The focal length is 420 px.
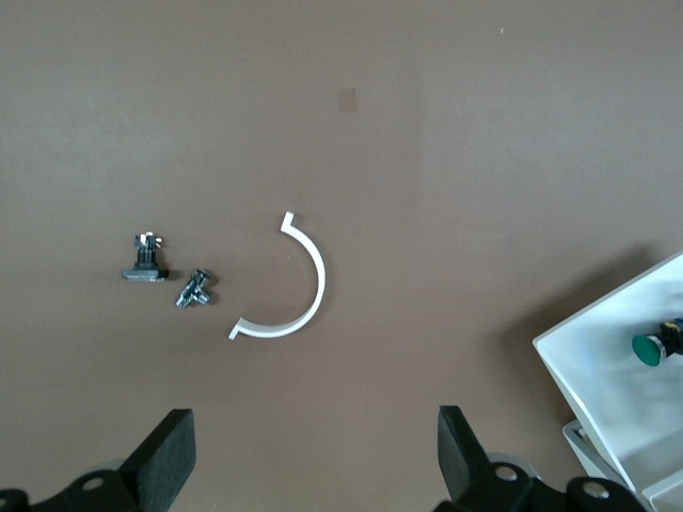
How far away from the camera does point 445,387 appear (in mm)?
610

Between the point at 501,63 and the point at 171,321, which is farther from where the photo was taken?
the point at 171,321

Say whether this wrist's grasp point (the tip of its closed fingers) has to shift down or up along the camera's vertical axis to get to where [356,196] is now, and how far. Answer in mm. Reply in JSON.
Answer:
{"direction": "up", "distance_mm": 149}

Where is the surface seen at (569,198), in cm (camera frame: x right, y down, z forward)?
(30.6, -8.4, 56.0)

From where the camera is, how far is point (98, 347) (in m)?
0.61

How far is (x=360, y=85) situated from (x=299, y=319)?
0.33 metres

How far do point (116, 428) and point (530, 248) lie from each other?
2.197 feet

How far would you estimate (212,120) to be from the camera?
1.805 feet

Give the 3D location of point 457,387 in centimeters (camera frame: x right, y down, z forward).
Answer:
(16.6, 18.8, 61.0)

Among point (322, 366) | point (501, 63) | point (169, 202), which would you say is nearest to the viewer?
point (501, 63)

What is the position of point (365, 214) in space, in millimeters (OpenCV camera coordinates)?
(28, -63, 569)

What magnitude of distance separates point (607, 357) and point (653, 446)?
117mm

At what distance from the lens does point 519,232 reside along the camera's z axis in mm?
569

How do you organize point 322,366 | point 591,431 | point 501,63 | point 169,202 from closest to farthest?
point 591,431 < point 501,63 < point 169,202 < point 322,366

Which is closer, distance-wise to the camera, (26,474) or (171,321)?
(171,321)

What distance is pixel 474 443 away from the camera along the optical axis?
121 millimetres

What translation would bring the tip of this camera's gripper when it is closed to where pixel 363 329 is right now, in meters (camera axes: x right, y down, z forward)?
(0.037, 0.036, 0.432)

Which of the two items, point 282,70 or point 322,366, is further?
point 322,366

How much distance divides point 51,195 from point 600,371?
2.572ft

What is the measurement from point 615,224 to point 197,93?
1.946 ft

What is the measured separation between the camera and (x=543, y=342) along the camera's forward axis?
1.715 ft

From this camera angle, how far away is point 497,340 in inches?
23.49

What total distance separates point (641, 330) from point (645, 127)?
0.877ft

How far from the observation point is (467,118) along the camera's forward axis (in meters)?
0.55

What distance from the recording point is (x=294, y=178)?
1.843 ft

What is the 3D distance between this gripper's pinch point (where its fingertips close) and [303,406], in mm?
483

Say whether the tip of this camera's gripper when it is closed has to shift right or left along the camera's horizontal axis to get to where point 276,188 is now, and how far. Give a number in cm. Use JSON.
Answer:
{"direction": "left", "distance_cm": 8.2}
